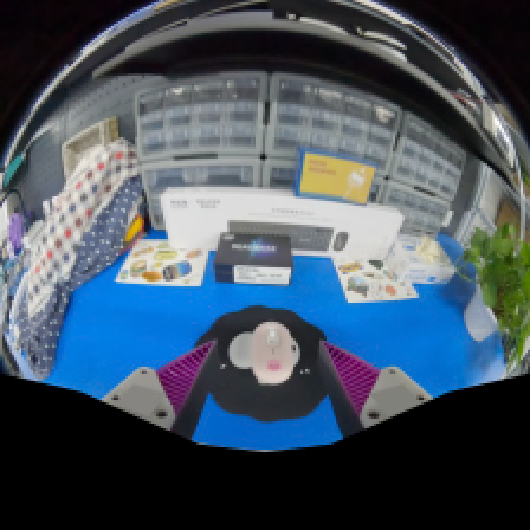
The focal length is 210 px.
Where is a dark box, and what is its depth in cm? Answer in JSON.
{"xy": [240, 259], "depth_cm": 38.0}
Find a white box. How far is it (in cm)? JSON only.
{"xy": [195, 218], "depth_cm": 40.9}
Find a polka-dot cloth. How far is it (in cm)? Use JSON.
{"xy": [102, 244], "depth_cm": 36.1}
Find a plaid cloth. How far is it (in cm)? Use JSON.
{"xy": [105, 169], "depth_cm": 33.8}
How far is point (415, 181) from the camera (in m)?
0.39
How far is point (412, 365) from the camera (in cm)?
27.3
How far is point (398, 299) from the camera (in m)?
0.39
